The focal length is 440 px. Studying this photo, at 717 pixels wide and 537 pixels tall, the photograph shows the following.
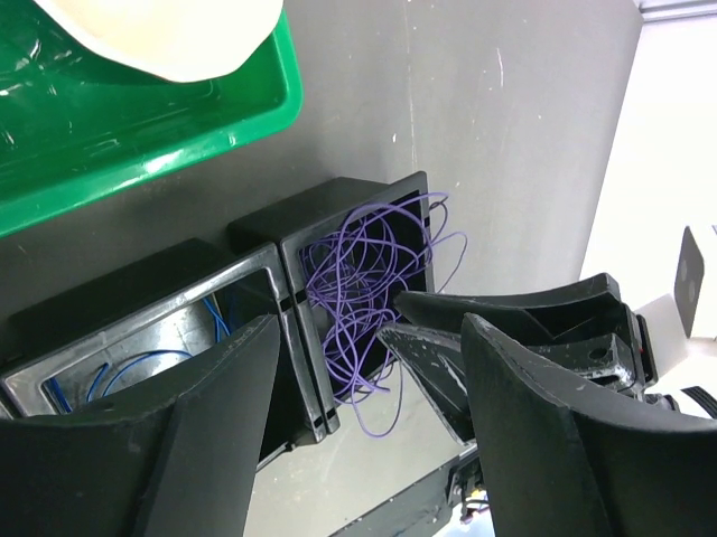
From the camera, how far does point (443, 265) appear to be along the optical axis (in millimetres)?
476

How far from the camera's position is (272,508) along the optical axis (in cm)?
38.0

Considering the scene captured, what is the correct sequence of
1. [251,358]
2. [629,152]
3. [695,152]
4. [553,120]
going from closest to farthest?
[251,358], [553,120], [695,152], [629,152]

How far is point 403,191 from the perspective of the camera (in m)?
0.278

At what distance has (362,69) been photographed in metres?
0.330

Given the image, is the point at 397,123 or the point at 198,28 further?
the point at 397,123

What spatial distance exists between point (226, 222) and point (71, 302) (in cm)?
10.0

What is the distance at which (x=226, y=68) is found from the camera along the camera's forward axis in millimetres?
141

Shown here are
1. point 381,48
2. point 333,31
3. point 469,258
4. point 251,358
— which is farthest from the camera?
point 469,258

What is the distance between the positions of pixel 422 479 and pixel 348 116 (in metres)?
0.461

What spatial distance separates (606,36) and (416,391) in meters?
0.587

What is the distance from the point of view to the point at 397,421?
1.607ft

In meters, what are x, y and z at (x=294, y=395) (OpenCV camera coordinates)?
(-0.043, 0.078, 0.268)

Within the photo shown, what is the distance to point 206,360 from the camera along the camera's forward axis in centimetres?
10.1

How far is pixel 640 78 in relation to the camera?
774 millimetres

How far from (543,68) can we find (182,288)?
516 mm

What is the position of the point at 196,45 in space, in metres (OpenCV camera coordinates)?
(-0.051, -0.068, 0.132)

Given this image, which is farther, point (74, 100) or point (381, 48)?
point (381, 48)

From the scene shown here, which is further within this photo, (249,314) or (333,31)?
(333,31)

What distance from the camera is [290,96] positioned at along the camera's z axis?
0.727 ft

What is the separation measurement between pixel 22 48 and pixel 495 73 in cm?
40.8

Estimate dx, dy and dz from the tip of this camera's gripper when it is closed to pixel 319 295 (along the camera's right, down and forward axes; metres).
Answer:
(-0.032, 0.000, 0.162)

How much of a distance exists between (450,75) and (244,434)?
0.386 m

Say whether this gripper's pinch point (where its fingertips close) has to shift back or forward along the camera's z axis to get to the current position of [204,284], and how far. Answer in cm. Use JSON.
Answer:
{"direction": "forward", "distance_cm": 4.6}

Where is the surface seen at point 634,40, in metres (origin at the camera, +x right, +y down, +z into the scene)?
(0.457, -0.387, 0.731)

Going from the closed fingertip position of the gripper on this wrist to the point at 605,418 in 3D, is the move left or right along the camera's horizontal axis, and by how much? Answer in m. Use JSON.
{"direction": "right", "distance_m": 0.034}

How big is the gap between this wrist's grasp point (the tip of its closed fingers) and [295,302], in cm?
9.3
